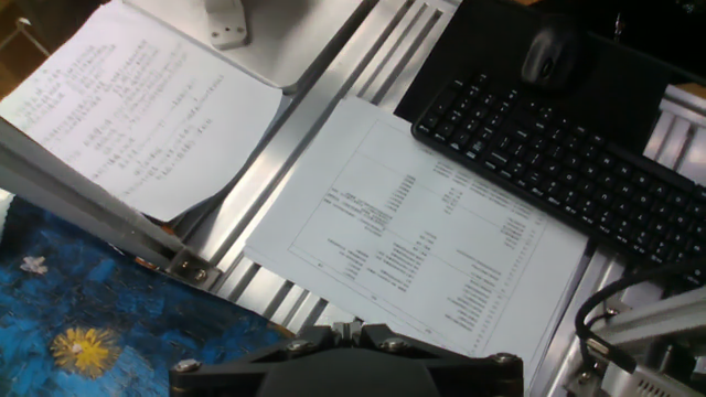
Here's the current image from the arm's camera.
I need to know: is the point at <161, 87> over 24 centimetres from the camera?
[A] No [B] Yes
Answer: [B]
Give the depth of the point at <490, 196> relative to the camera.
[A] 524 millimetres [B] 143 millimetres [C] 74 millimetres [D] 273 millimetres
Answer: [A]
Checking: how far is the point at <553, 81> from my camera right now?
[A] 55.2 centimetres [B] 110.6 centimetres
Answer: [A]
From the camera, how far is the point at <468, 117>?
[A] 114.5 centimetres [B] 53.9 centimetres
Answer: [B]
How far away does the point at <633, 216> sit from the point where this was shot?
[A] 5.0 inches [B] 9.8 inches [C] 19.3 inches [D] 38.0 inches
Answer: [C]
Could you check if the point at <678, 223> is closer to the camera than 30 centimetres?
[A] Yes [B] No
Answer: [B]
